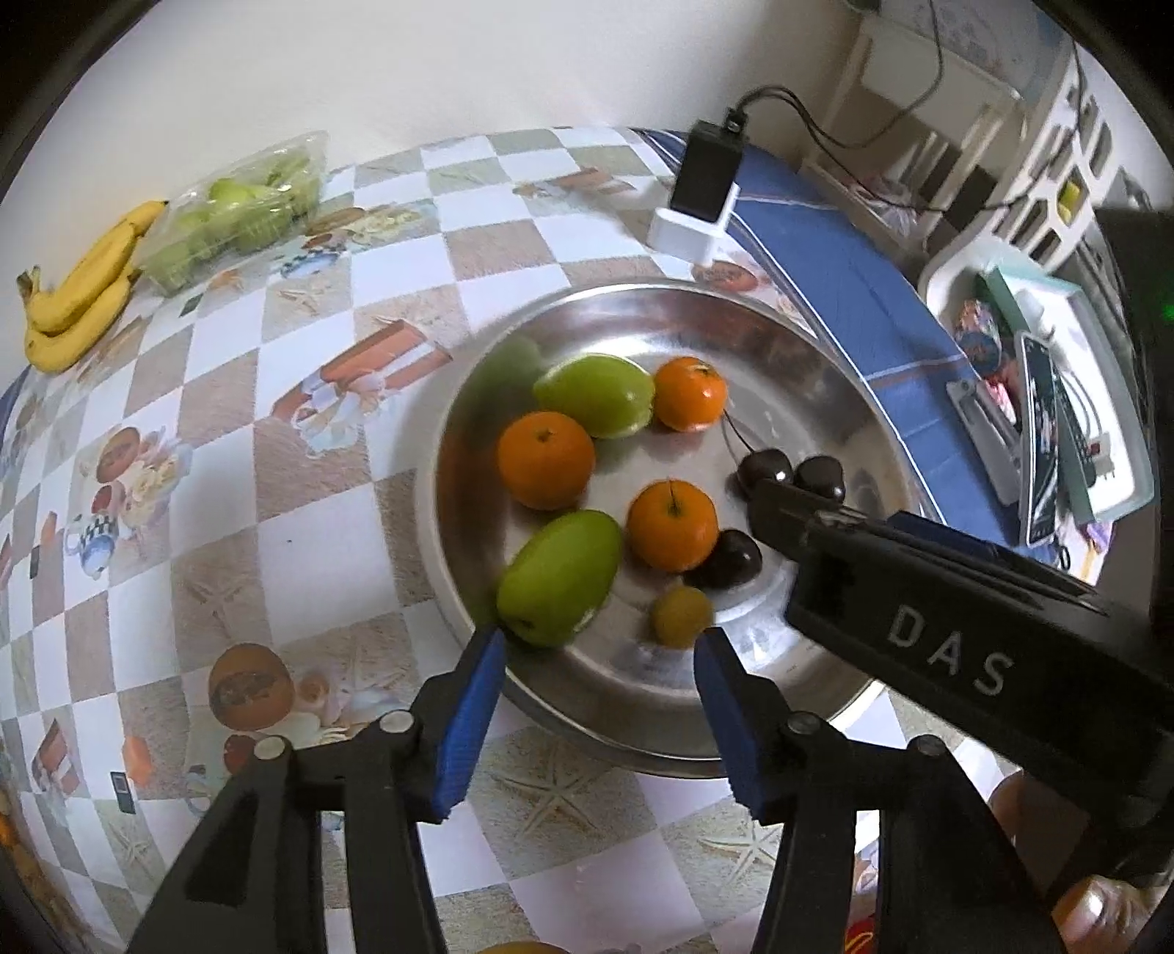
will need to grip the orange at pixel (544, 452), how wide is it
In centimeters, please. Reply in plain English.
Edge to edge, the orange at pixel (544, 452) spans 3.9 cm.

distance from camera to the steel bowl in centimeters? Reply in plain English.
The steel bowl lies at roughly 16.6 cm from the camera.

